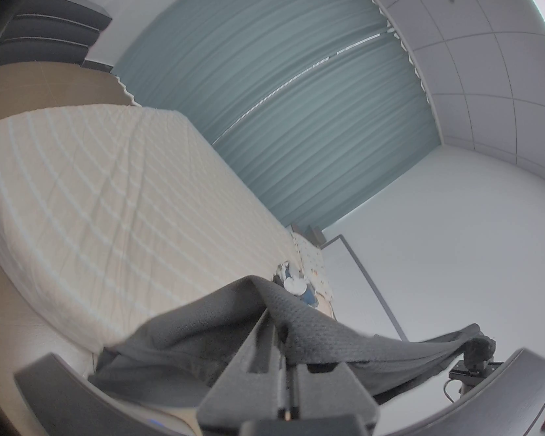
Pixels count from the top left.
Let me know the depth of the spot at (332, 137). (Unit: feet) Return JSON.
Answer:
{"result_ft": 5.6}
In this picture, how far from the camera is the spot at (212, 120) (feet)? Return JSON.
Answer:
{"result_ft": 5.2}
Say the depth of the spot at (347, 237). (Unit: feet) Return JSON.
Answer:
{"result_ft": 6.1}
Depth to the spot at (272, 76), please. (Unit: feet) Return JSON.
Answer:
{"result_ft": 4.5}
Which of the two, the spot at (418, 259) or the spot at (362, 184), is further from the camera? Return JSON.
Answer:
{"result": "spot at (362, 184)"}
